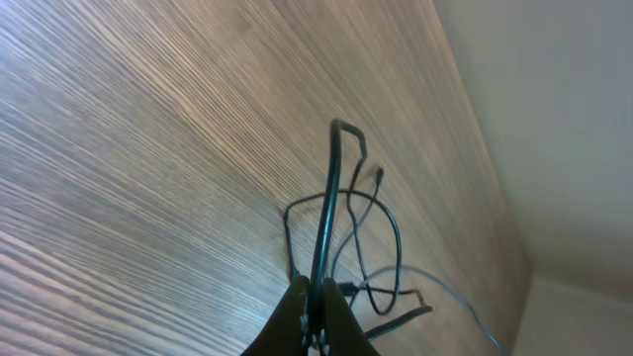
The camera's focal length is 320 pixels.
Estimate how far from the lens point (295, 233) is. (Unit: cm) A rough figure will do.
It's about 33 cm away.

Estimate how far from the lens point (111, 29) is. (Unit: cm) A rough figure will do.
21 cm from the camera.

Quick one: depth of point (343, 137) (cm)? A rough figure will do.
Looks like 36 cm.

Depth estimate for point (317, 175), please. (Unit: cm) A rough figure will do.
Estimated at 34 cm.

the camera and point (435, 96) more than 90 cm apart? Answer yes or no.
no

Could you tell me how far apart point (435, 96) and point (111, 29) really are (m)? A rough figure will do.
approx 0.42 m

